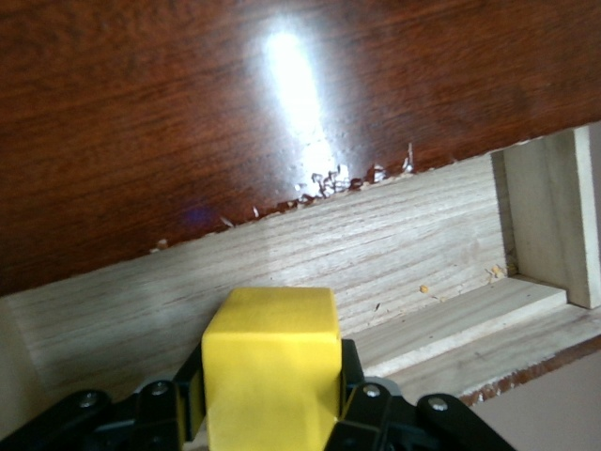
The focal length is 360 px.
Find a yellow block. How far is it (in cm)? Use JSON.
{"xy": [272, 348], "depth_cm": 12.7}
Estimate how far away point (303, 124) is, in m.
0.122
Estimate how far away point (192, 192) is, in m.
0.116
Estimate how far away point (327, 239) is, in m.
0.221
